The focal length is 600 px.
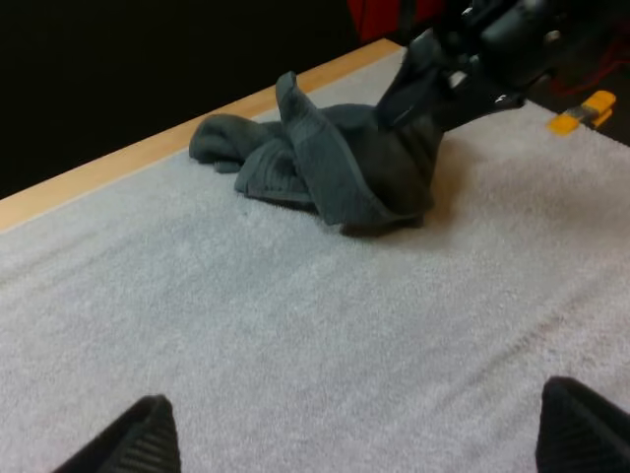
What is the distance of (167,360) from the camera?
418mm

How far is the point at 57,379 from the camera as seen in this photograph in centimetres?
40.3

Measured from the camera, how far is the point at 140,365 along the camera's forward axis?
41.4 cm

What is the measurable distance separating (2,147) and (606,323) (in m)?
0.624

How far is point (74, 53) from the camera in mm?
645

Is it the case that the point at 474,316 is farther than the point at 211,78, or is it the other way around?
the point at 211,78

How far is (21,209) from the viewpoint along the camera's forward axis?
0.517 m

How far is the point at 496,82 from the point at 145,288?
0.294 meters

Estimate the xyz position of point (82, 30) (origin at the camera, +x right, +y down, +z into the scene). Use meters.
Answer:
(-0.261, -0.231, 0.644)

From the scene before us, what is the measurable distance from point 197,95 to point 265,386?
0.463m

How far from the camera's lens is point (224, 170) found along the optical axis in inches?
22.53

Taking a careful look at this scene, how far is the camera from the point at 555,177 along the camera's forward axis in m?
0.609

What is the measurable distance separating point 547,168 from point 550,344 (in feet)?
0.763

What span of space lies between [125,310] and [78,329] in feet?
0.111

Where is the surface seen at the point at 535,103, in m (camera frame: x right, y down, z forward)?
(0.244, -0.168, 0.709)

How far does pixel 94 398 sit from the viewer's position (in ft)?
1.295

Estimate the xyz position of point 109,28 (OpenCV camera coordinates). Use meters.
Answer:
(-0.236, -0.238, 0.657)

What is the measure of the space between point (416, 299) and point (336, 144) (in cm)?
14.3

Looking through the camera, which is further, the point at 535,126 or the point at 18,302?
the point at 535,126

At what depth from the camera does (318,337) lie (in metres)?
0.457
